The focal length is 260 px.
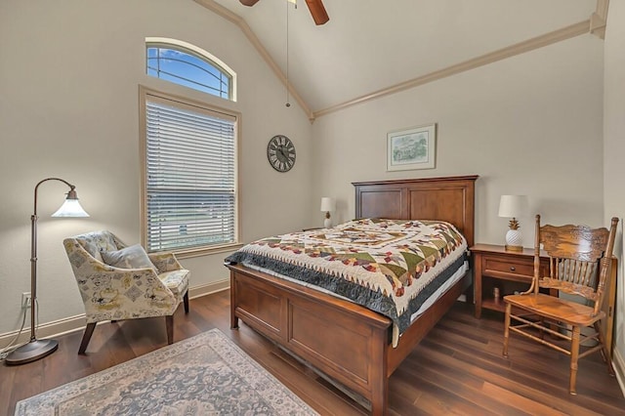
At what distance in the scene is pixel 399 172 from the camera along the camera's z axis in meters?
3.88

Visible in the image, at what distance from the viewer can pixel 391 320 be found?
145 centimetres

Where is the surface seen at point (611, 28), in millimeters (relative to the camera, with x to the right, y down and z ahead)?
(2514, -1505, 2172)

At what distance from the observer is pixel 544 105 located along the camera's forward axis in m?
2.76

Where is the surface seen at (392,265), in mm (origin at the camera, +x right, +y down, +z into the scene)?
(527, 378, 1711)

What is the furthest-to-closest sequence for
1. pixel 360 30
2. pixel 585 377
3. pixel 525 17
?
pixel 360 30 > pixel 525 17 > pixel 585 377

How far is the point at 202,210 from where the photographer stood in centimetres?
359

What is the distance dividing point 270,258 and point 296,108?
11.1 ft

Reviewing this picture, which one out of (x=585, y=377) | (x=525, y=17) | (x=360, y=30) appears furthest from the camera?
(x=360, y=30)

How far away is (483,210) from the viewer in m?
3.15

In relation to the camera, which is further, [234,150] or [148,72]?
[234,150]

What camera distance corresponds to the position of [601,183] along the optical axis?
8.19 feet

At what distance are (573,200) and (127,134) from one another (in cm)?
476

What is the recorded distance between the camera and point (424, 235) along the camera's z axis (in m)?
2.68

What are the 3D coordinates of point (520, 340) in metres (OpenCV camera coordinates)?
(1.86, 1.19, 2.32)

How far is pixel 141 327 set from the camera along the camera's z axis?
260 centimetres

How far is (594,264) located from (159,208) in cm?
428

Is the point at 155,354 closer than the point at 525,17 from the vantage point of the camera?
Yes

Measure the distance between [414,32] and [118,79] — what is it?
3.44 meters

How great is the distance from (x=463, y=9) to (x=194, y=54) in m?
3.32

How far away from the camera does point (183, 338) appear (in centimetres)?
237

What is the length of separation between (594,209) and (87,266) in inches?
181

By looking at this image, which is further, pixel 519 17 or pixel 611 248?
pixel 519 17
